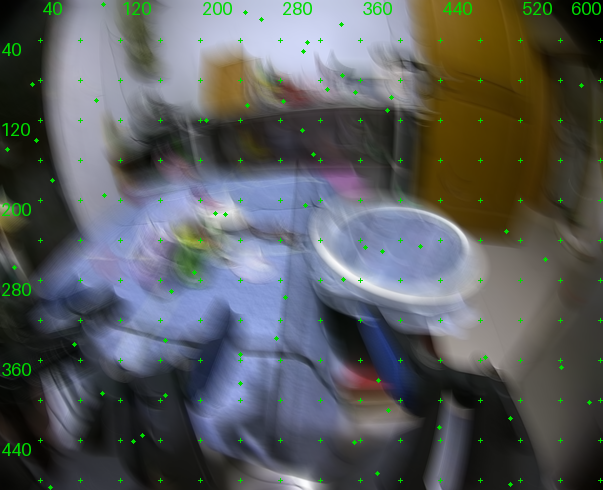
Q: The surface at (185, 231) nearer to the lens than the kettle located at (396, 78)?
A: Yes.
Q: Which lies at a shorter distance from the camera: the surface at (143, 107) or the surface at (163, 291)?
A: The surface at (163, 291).
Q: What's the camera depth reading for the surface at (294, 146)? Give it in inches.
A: 48.9 inches.
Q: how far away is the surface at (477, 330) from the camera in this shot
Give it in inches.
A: 26.6 inches.
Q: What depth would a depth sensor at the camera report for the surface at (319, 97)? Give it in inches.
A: 43.0 inches.
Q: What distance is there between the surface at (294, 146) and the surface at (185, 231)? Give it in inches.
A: 43.4 inches.
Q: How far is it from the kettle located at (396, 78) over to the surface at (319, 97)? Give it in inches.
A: 20.3 inches.
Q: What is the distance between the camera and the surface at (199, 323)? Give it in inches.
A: 8.3 inches.
